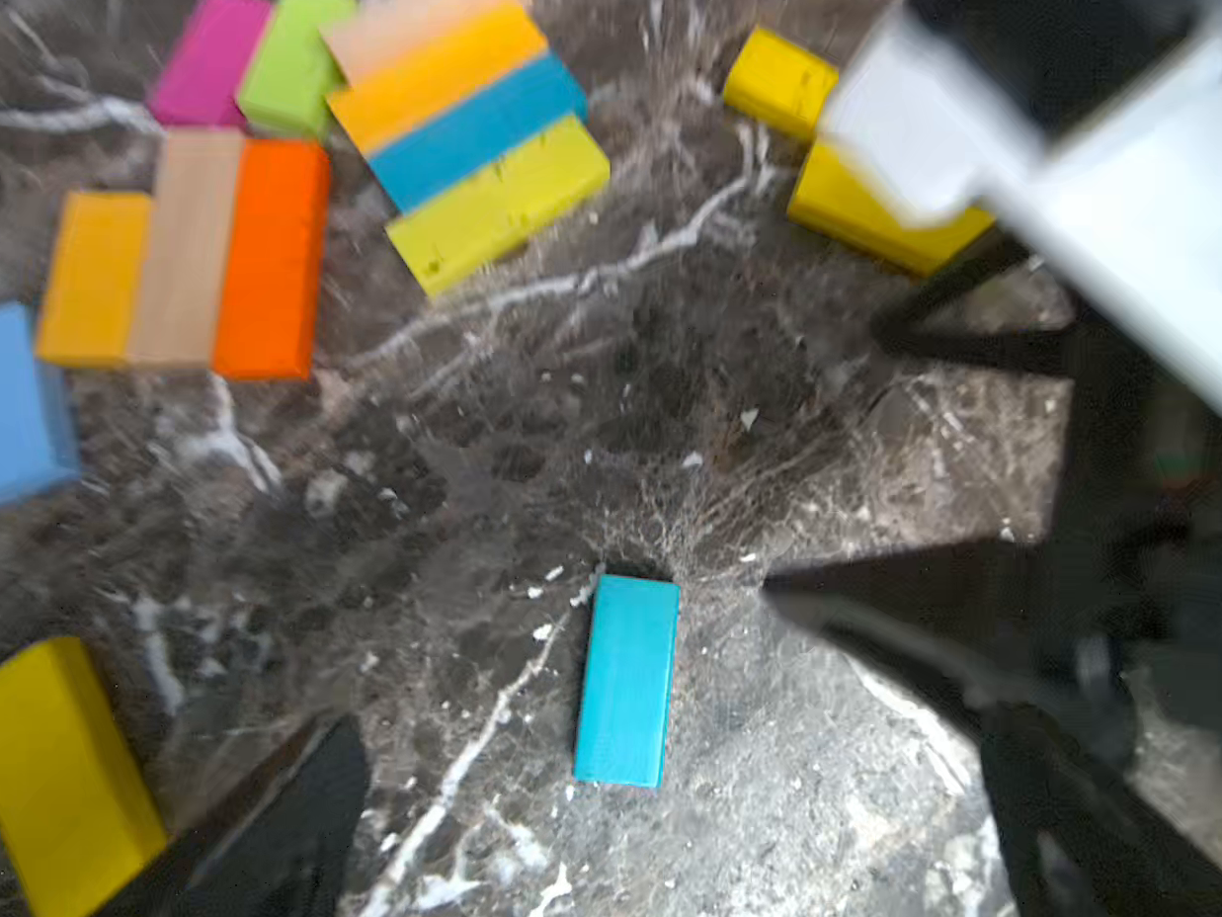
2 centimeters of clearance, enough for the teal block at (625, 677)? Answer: No
